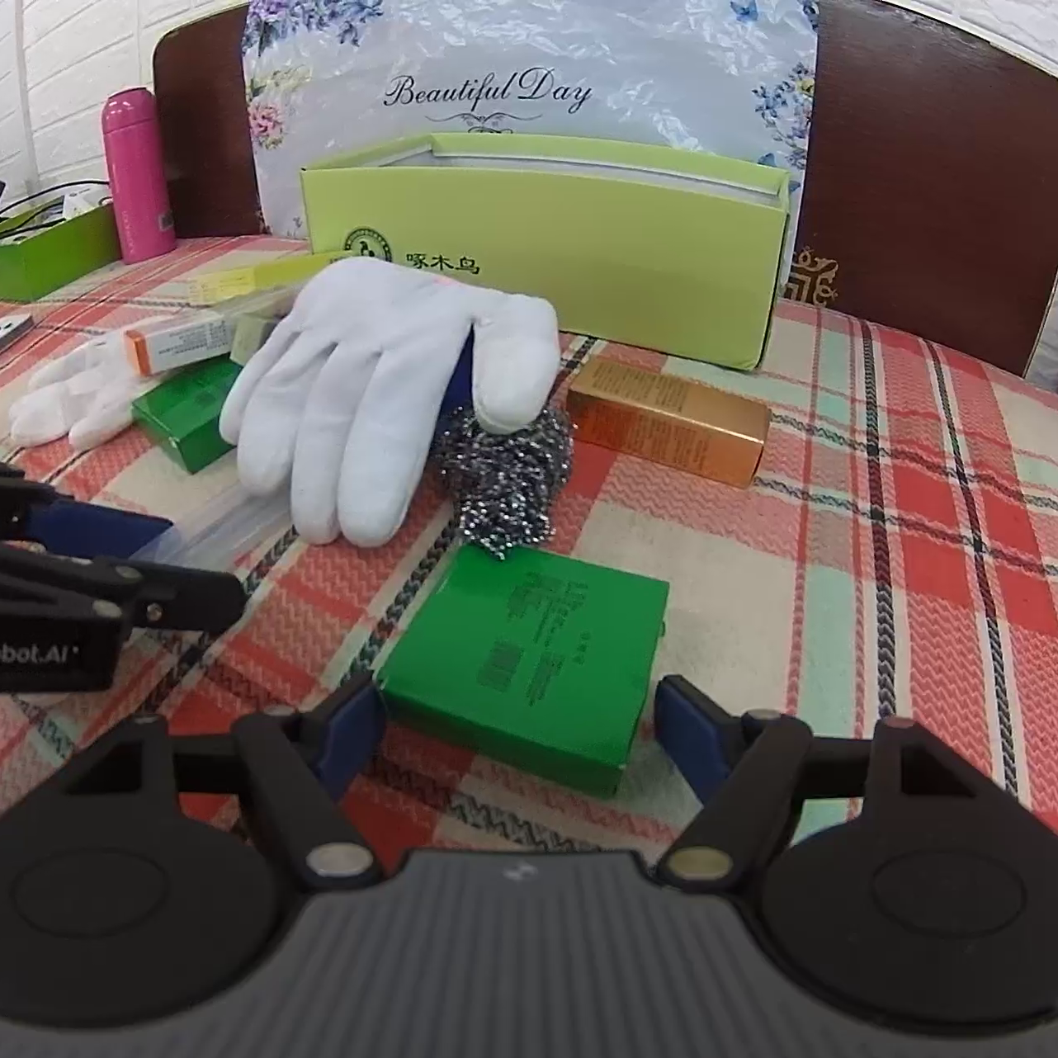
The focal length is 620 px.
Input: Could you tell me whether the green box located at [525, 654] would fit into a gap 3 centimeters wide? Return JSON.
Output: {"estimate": false}
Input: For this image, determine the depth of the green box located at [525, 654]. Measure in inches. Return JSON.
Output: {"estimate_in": 5.4}
